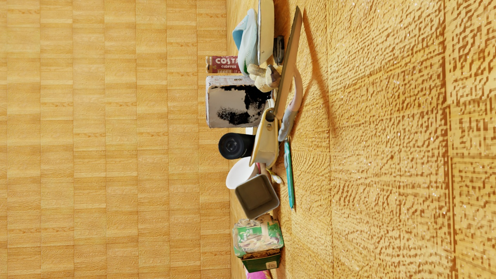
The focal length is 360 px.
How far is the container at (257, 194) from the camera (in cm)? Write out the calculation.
Edges: (248, 179), (265, 213)
Real size parallel to the image plane ≈ 9.7 cm
Size in the image = √((265 − 248)² + (213 − 179)²) = 38 px
Depth = focal length × real size ÷ size in the image = 360 × 9.7 ÷ 38 = 91.9 cm
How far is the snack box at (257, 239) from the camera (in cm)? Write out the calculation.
Edges: (260, 216), (260, 271)
Real size parallel to the image plane ≈ 13.8 cm
Size in the image = 271 − 216 = 55 px
Depth = focal length × real size ÷ size in the image = 360 × 13.8 ÷ 55 = 90.3 cm
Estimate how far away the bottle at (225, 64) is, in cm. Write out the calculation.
Edges: (205, 65), (238, 65)
Real size parallel to the image plane ≈ 10.8 cm
Size in the image = 238 − 205 = 33 px
Depth = focal length × real size ÷ size in the image = 360 × 10.8 ÷ 33 = 117.8 cm
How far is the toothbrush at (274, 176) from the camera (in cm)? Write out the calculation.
Edges: (266, 169), (283, 182)
Real size parallel to the image plane ≈ 5.5 cm
Size in the image = √((283 − 266)² + (182 − 169)²) = 21 px
Depth = focal length × real size ÷ size in the image = 360 × 5.5 ÷ 21 = 94.3 cm
